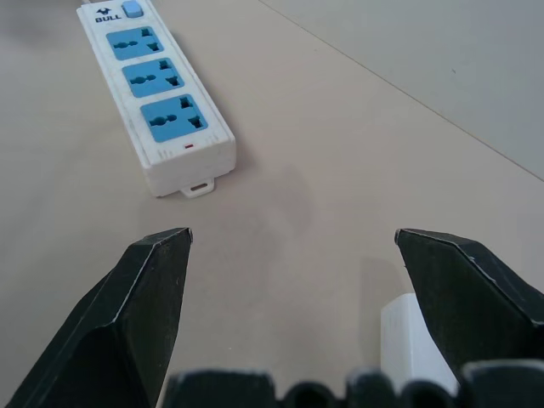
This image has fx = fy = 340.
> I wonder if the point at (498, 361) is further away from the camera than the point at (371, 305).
no
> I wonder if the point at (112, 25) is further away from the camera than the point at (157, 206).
yes
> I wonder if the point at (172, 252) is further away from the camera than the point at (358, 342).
no
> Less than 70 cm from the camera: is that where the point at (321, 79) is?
yes
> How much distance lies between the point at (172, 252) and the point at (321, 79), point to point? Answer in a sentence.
The actual distance between the point at (172, 252) and the point at (321, 79) is close to 24.0 cm.
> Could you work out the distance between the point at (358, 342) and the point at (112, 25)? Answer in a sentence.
The vector from the point at (358, 342) to the point at (112, 25) has a length of 26.7 cm.
